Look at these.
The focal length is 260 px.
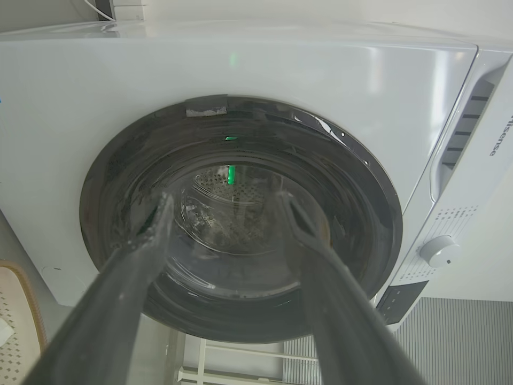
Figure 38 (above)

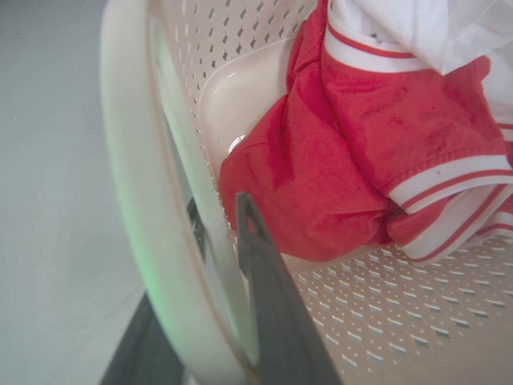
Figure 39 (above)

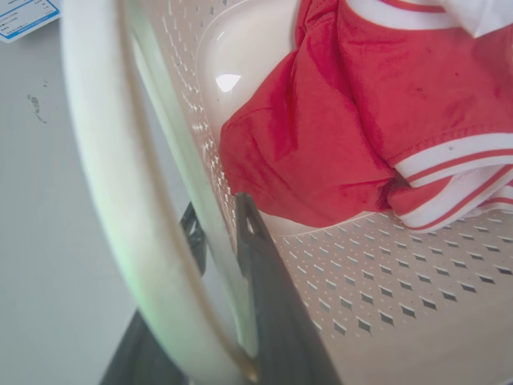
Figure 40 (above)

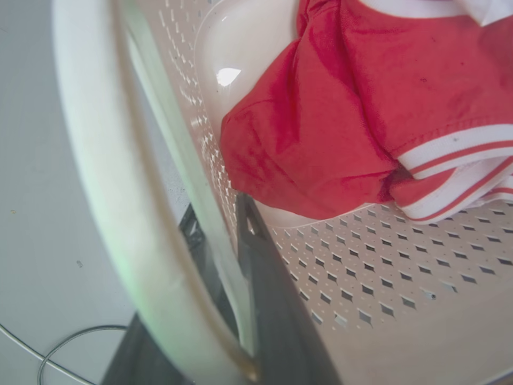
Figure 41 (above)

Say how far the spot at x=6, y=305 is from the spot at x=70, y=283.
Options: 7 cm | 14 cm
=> 14 cm
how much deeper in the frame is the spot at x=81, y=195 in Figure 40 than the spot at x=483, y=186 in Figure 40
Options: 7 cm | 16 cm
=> 16 cm
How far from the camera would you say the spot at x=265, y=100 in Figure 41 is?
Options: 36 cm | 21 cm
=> 21 cm
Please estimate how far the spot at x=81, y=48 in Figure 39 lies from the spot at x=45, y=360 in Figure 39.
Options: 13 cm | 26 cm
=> 26 cm
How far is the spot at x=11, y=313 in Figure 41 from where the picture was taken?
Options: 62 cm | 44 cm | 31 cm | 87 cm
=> 44 cm
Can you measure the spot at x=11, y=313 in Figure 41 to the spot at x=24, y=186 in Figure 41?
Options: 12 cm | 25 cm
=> 25 cm
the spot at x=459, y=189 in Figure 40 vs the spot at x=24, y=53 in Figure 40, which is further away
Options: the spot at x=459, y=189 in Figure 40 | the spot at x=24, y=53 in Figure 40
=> the spot at x=24, y=53 in Figure 40
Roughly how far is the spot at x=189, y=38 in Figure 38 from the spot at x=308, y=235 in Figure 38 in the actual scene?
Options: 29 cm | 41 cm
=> 29 cm
